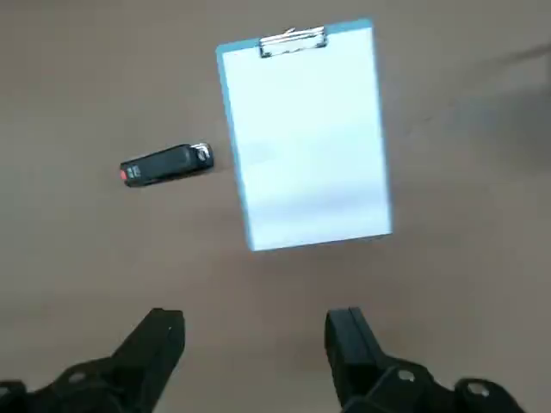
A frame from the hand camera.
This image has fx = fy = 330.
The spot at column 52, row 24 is 0cm above the tabletop.
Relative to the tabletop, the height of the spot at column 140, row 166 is 5cm.
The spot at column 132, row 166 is 5cm above the tabletop.
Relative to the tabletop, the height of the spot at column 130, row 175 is 5cm.
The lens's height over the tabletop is 50cm.
